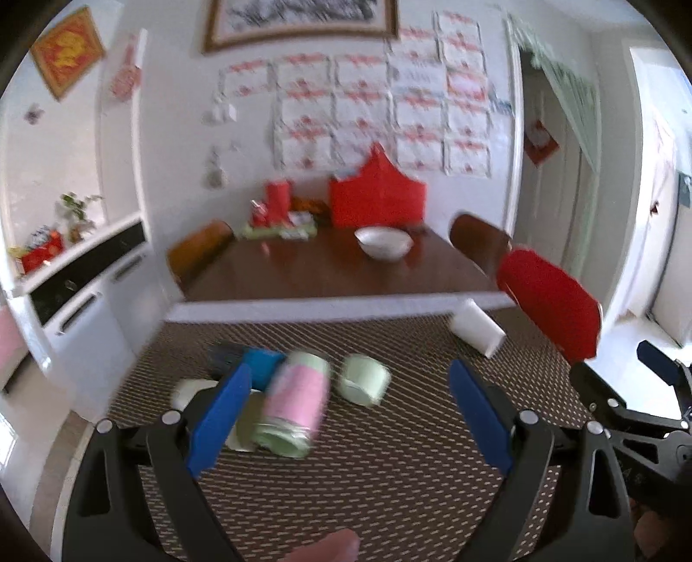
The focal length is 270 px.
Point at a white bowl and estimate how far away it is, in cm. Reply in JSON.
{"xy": [378, 248], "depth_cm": 77.4}
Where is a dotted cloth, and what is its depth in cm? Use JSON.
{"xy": [400, 471], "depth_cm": 25.8}
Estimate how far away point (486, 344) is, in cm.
40.6
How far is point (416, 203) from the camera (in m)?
1.10
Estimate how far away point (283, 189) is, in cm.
109.4
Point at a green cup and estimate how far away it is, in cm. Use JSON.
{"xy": [363, 381], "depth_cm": 33.1}
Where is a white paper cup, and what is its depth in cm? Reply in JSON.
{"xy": [469, 324], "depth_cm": 43.2}
